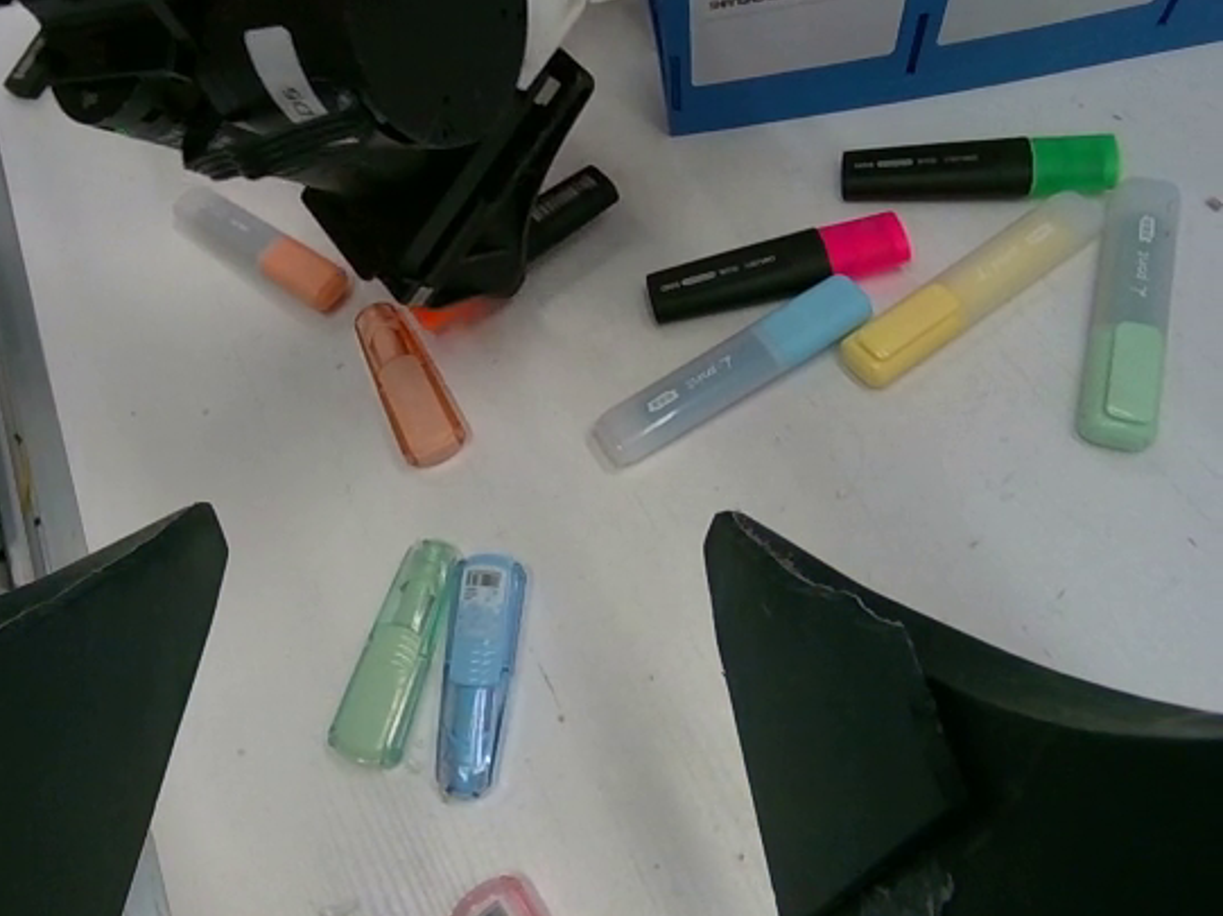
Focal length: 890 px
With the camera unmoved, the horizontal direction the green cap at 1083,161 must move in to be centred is left.
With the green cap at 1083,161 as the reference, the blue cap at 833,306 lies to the left in the picture.
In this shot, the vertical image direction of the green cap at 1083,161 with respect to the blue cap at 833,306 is up.
